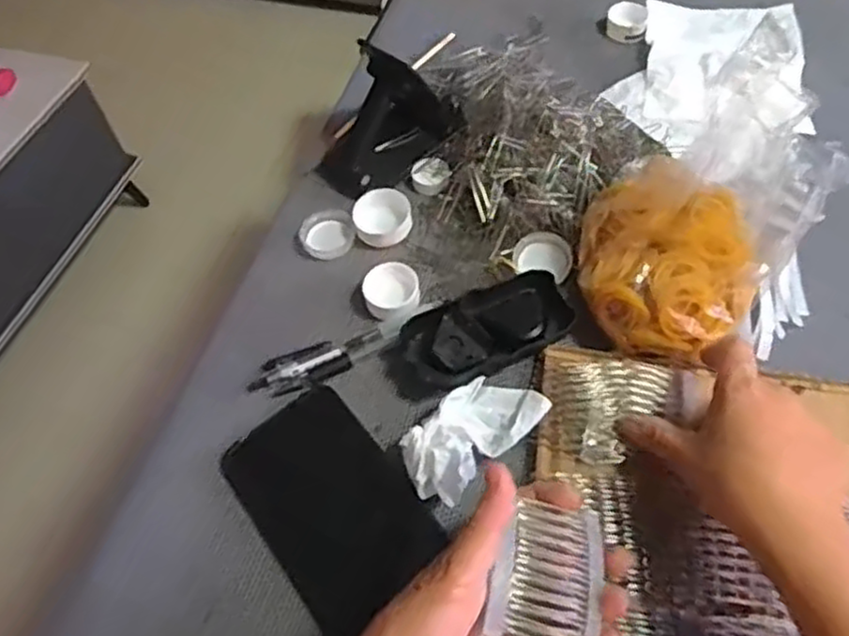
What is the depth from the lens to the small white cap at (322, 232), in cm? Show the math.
Edges: (296, 236), (355, 236)
Actual size across the view ≈ 4.5 cm
Size in the image = 355 − 296 = 59 px
Focal length ≈ 740 px
Distance from the camera = focal length × actual size / size in the image = 740 × 4.5 / 59 = 56.4 cm
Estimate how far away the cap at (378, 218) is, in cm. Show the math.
Edges: (351, 217), (412, 217)
Actual size across the view ≈ 4.7 cm
Size in the image = 412 − 351 = 61 px
Distance from the camera = focal length × actual size / size in the image = 740 × 4.7 / 61 = 57.0 cm
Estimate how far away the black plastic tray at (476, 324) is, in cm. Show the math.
Edges: (408, 361), (561, 289)
Actual size across the view ≈ 11.0 cm
Size in the image = √((561 − 408)² + (361 − 289)²) = 169 px
Distance from the camera = focal length × actual size / size in the image = 740 × 11.0 / 169 = 48.2 cm
